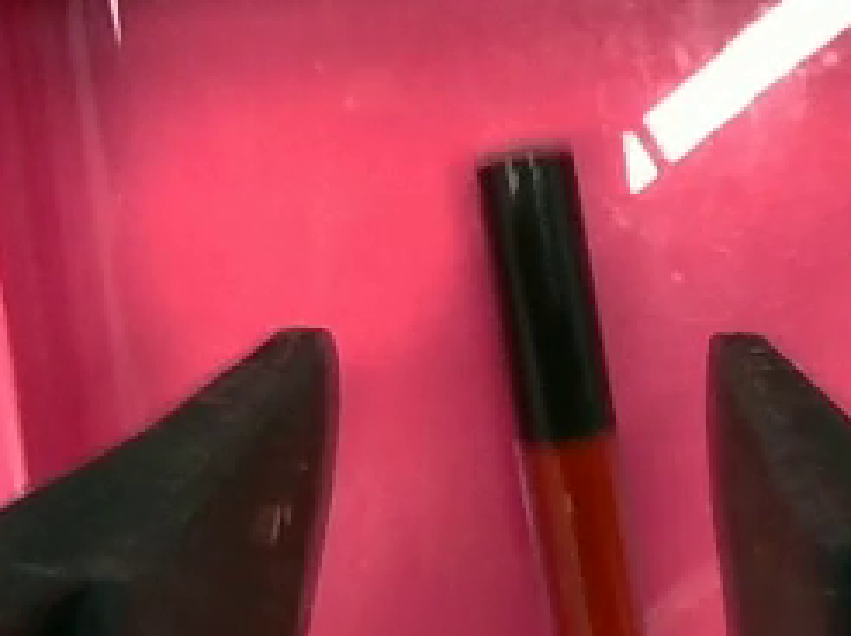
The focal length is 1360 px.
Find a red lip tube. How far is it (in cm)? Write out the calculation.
Position in the image: (534, 209)
Edge pixels: (534, 530), (620, 517)
Size in the image = √((620 - 534)² + (530 - 517)²) = 87 px
Actual size ≈ 1.2 cm
Distance from the camera = focal length × actual size / size in the image = 1360 × 1.2 / 87 = 18.8 cm
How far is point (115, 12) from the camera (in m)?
0.171
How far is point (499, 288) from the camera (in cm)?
17.9
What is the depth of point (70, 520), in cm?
9.1
